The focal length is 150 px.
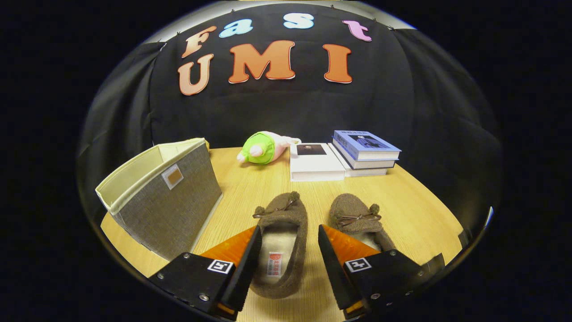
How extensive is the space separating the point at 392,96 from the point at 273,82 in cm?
71.2

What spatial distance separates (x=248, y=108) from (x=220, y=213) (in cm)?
64.5

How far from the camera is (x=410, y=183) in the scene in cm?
35.9

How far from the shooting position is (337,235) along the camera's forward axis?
116mm

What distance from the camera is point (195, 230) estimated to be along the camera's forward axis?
0.220 m

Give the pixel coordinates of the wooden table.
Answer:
(415, 197)

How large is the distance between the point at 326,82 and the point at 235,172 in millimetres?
681

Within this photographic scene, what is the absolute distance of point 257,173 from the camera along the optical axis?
486 mm

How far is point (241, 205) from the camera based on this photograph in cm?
33.0

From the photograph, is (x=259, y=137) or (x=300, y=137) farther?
(x=300, y=137)

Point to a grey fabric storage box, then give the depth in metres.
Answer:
[167,197], 0.159 metres

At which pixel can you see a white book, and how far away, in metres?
(315, 163), 0.461 metres

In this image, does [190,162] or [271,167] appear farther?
[271,167]

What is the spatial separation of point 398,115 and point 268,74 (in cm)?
80.9

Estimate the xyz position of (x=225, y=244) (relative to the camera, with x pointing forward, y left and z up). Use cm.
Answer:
(9.7, 5.4, -7.4)

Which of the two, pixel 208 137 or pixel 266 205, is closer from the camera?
pixel 266 205

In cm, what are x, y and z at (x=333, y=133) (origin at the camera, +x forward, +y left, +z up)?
(78.6, -24.5, 21.4)

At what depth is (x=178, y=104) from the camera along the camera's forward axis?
674 mm

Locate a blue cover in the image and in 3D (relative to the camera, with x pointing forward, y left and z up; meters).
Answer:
(364,146), at (0.401, -0.226, 0.070)

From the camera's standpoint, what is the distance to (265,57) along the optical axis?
564 mm

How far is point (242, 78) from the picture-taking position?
62.7 cm
